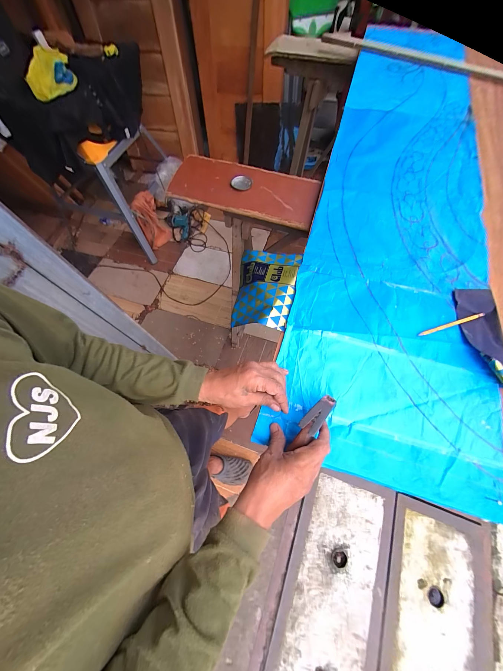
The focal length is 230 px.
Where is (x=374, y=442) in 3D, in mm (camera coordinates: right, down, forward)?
(210, 183, 391)

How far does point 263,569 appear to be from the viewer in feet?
3.316

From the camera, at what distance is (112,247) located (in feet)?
5.836

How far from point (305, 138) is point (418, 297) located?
1.537 meters

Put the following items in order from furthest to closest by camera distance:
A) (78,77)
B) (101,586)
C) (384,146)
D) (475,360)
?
(78,77)
(384,146)
(475,360)
(101,586)

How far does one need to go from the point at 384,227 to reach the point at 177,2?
1.757 metres

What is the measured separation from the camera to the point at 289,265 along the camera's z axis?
543 millimetres

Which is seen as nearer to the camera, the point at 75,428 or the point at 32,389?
the point at 32,389

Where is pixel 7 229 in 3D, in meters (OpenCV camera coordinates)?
(-0.349, -0.151, 0.327)

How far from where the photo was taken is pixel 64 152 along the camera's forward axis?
1023 mm

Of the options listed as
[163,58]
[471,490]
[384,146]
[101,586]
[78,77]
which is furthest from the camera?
[163,58]

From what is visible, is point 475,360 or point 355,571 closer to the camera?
point 475,360

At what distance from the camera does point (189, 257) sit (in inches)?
69.08

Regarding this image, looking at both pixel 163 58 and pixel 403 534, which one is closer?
pixel 403 534

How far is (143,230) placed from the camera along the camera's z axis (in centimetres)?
156.9

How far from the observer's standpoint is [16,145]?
1.085 m

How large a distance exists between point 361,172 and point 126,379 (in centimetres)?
80.6

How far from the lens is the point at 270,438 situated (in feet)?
1.288

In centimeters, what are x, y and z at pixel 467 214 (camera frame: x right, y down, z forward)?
(53.7, -30.1, 56.9)

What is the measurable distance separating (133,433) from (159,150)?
6.241ft

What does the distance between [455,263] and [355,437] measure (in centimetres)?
45.7

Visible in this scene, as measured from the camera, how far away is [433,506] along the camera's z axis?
3.703ft

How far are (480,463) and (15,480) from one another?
23.30 inches
